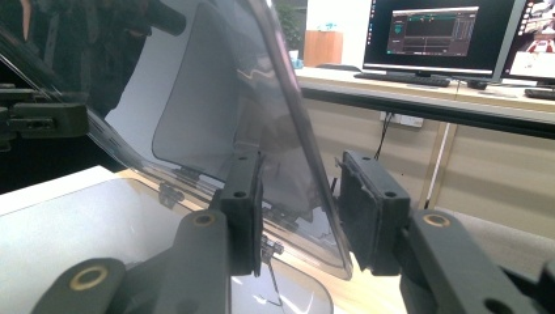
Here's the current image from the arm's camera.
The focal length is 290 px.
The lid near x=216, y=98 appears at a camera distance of 14.4 cm.
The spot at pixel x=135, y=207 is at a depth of 27.6 cm.
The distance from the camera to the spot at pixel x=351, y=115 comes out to 132.6 cm.
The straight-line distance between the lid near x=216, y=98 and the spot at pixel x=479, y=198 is 134.5 cm.
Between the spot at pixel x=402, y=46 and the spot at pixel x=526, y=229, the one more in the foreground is the spot at pixel x=526, y=229.
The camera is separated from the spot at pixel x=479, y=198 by 115.7 cm.
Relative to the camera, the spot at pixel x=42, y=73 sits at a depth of 21.7 cm.
